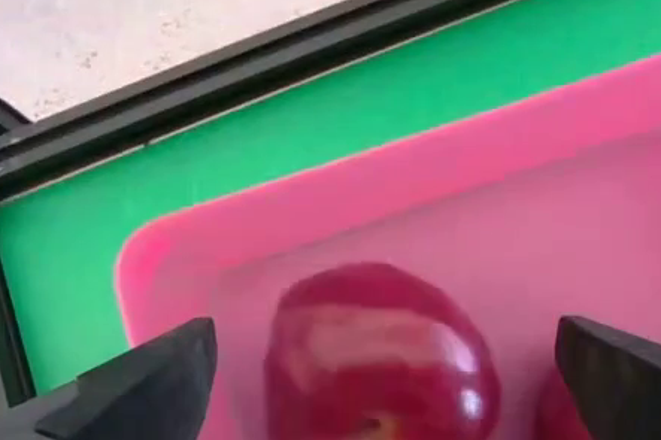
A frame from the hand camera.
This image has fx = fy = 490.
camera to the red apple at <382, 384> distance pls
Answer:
14.5 cm
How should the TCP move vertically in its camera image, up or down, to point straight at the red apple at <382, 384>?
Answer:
down
